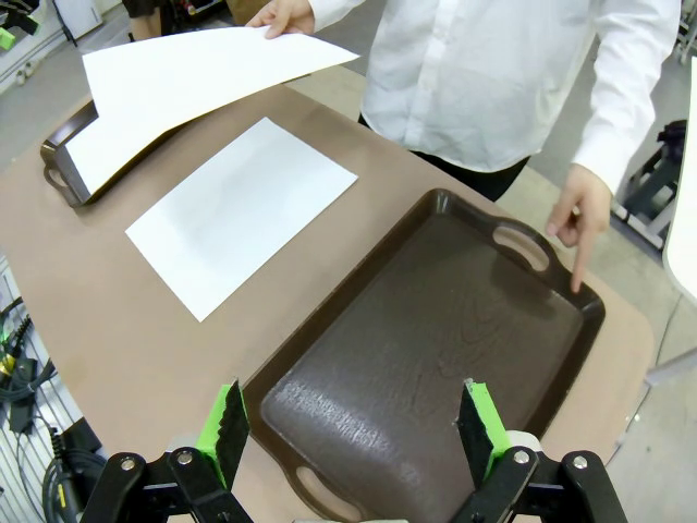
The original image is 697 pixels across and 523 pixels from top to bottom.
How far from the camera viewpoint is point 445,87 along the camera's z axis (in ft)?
1.757

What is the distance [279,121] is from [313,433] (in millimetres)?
484

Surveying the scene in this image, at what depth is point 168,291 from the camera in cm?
48.4

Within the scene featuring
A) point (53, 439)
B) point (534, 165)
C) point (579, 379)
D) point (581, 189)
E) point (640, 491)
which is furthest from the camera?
point (534, 165)

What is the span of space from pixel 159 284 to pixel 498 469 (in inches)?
19.68

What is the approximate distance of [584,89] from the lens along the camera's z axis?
6.812 feet

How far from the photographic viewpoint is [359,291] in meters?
0.470

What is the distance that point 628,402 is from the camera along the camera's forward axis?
40.1 centimetres

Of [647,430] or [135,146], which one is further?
[647,430]

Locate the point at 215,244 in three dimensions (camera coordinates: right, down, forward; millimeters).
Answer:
(-184, -37, 514)

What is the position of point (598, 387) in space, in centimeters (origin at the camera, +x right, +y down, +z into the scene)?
(31.3, 14.5, 41.4)

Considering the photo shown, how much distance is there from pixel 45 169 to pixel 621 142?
91.2 cm

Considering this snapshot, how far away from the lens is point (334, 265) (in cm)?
49.5

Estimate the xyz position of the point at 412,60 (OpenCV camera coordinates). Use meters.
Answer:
(0.093, -0.321, 0.535)

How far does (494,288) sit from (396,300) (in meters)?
0.125

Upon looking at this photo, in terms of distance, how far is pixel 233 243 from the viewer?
513 millimetres

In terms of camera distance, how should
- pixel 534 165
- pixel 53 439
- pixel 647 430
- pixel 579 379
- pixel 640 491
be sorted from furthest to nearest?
pixel 534 165
pixel 647 430
pixel 640 491
pixel 53 439
pixel 579 379

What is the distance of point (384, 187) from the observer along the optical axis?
548 millimetres

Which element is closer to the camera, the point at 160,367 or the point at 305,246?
the point at 160,367

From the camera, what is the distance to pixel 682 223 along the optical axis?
1.765ft

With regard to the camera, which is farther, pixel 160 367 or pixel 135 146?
pixel 135 146

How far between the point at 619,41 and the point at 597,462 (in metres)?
0.482

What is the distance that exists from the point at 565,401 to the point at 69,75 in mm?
3655
